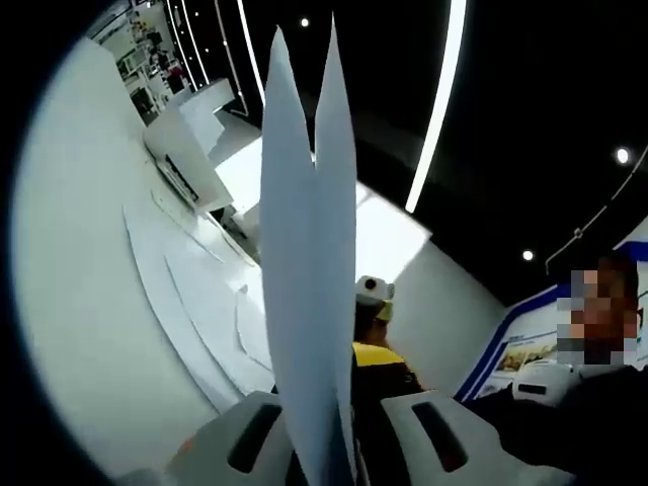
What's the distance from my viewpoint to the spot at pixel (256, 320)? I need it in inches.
15.5 in, roughly.

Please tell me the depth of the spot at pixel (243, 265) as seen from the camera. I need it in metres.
That's 0.826 m.

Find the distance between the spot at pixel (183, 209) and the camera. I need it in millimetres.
The camera is 462 mm from the spot at pixel (183, 209).

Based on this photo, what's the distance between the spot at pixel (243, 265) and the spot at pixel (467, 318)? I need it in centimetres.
About 258.9 cm.

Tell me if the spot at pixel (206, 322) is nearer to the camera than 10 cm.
No

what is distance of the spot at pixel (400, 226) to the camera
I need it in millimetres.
About 2966 mm.

